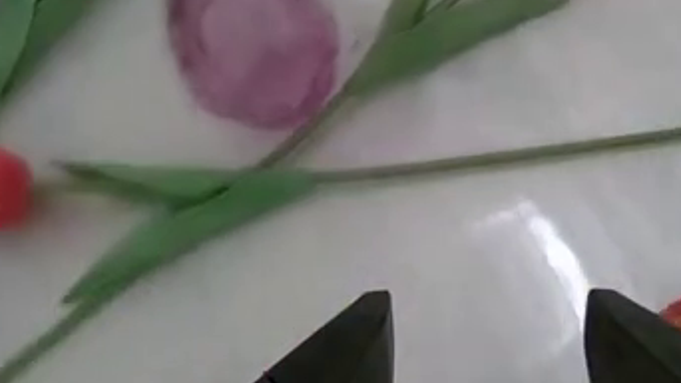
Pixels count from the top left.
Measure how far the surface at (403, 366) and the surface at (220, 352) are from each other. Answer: 69 millimetres.
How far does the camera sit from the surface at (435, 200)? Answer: 248 millimetres.
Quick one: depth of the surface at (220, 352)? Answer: 246 millimetres.
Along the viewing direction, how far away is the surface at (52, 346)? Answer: 260 millimetres.
